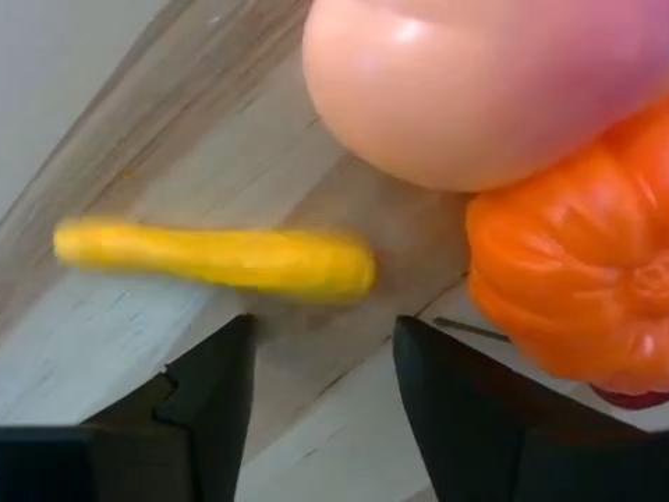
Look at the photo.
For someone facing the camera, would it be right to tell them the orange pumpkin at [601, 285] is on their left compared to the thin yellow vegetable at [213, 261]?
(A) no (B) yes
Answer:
(B) yes
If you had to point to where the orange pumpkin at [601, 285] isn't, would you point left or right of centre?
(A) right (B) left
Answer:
(B) left
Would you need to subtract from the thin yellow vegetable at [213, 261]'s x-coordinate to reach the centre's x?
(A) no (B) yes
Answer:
(A) no
